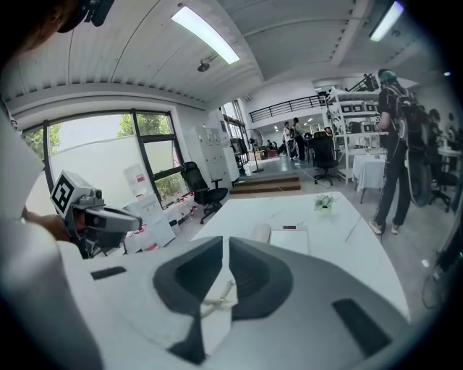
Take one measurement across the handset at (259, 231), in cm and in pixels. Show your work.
True size: about 5.3 cm
Endpoints: (252, 230), (270, 234)
Size in the image = sqrt((270 - 252)^2 + (234 - 230)^2) = 18 px
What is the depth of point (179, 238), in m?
1.680
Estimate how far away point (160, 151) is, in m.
2.260
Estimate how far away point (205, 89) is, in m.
2.306
